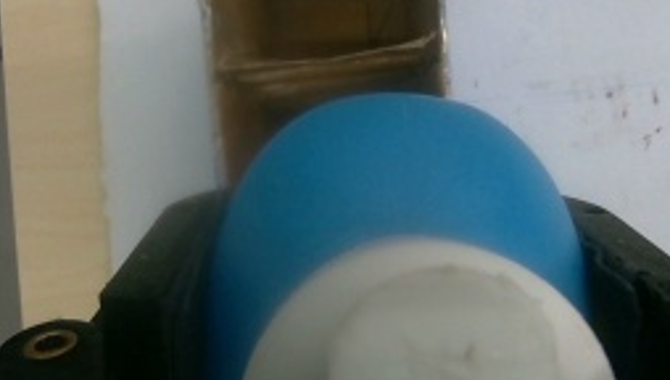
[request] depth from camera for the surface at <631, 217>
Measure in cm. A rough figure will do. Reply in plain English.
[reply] It's roughly 41 centimetres from the lens.
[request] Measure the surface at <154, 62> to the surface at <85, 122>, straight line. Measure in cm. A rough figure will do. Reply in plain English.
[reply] My estimate is 7 centimetres.
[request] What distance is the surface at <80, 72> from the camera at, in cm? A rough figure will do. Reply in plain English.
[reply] About 45 centimetres from the camera.
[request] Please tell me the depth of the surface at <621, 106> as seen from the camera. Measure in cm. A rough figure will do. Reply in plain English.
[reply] 41 centimetres, roughly.
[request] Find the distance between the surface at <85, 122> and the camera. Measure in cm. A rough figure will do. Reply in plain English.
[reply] 45 centimetres, roughly.
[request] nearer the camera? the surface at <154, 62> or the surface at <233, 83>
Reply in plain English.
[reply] Pretty sure it's the surface at <233, 83>.
